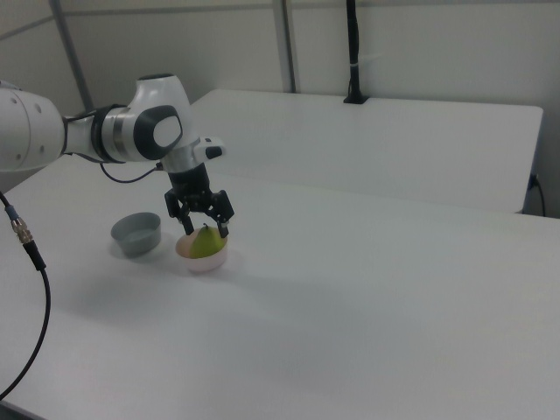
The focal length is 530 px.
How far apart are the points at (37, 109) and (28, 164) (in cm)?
7.5
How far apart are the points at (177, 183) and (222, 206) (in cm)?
10.0
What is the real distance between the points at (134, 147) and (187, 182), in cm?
16.1
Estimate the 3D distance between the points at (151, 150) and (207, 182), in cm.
18.0
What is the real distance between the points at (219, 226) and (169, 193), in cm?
12.8
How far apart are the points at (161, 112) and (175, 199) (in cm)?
24.4
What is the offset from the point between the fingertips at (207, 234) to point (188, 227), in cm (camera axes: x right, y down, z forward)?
-4.3, -1.5, 1.1
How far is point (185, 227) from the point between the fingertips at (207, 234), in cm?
5.2
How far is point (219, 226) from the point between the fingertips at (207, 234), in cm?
5.7
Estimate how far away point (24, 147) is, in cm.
69.1
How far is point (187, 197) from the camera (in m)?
1.089
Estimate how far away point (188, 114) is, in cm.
99.7
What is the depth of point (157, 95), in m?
0.939
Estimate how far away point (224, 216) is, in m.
1.069
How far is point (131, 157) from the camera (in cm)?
92.7
